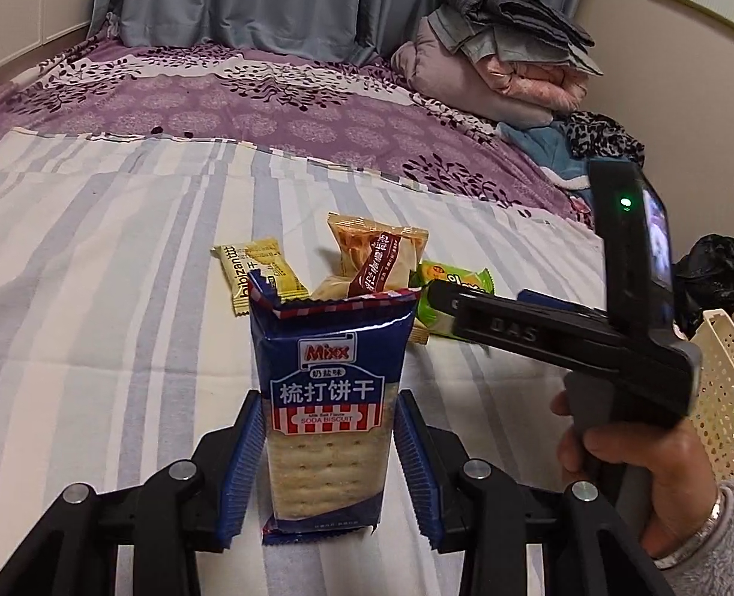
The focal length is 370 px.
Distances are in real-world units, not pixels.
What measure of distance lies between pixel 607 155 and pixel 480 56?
0.53m

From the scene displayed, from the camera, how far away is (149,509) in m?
0.06

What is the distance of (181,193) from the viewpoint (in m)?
0.32

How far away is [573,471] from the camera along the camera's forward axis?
6.37 inches

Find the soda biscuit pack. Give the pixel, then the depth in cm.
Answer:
[327,407], 11.0 cm

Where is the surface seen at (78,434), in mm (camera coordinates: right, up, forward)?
(-143, -69, 134)

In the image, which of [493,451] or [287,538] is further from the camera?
[493,451]

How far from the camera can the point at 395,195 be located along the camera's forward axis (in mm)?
446

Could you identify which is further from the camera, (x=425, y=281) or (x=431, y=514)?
(x=425, y=281)

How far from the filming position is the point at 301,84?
851 millimetres

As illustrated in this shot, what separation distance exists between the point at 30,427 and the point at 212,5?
1.35 m

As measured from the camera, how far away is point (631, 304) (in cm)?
12.7

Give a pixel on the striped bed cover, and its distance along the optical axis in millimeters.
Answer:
(31, 347), 152 millimeters

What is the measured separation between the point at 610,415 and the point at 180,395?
0.22m

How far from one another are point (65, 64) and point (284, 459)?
3.961 feet

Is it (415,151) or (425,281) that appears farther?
(415,151)

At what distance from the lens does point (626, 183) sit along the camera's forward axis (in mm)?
127

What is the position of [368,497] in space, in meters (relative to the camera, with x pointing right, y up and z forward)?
(0.002, -0.075, 0.126)

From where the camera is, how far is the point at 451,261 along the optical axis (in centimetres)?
35.4
